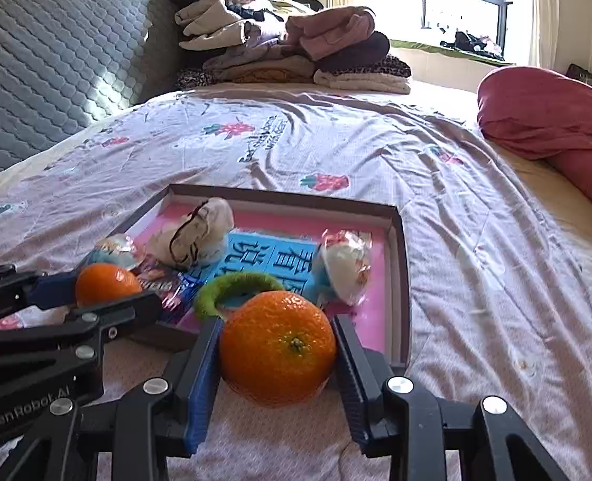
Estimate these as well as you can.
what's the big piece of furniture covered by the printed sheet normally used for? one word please sleeping
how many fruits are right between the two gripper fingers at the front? just one
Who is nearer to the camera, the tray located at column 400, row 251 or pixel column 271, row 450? pixel column 271, row 450
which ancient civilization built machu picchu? machu picchu was built by the inca.
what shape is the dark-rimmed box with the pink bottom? rectangular, with straight sides
